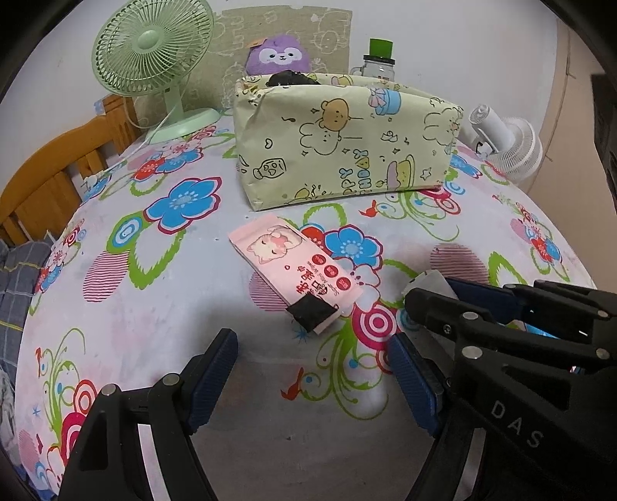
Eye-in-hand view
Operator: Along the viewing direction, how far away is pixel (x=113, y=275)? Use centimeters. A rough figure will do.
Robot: 14 centimeters.
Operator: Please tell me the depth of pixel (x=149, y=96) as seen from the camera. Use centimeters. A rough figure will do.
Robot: 36 centimeters.
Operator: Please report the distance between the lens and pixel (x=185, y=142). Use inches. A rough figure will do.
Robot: 13 inches.
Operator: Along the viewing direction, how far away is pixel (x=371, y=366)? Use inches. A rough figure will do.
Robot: 4 inches.
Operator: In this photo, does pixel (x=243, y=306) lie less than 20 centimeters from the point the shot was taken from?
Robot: Yes.
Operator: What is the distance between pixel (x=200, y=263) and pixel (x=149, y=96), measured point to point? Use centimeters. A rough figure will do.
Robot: 57 centimeters.
